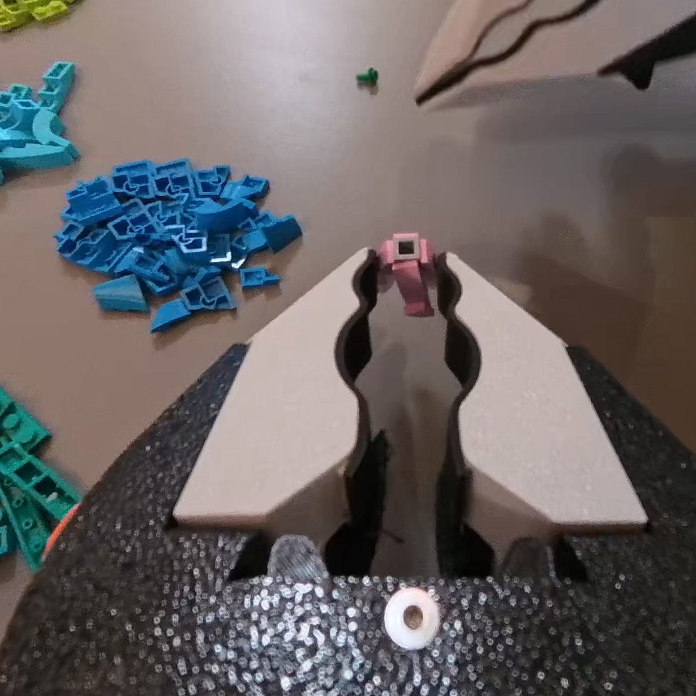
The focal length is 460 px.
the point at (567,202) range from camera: 20.2cm.
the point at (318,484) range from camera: 7.1cm.
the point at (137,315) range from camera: 19.3cm.
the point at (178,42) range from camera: 24.1cm.
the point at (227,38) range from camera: 24.1cm.
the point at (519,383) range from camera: 8.3cm.
